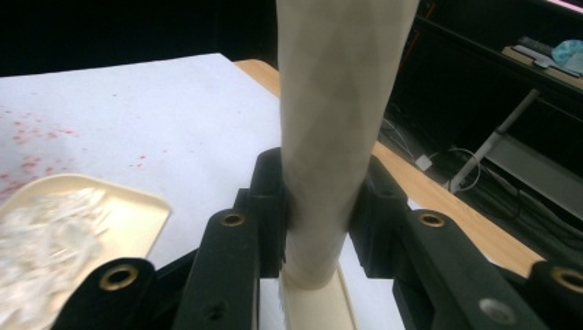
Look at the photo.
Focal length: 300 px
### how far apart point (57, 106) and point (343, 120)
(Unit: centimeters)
around 38.4 centimeters

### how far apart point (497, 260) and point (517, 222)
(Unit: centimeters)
around 151.9 centimeters

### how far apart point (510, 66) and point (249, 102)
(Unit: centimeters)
around 85.5 centimeters

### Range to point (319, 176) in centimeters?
around 7.6 centimeters

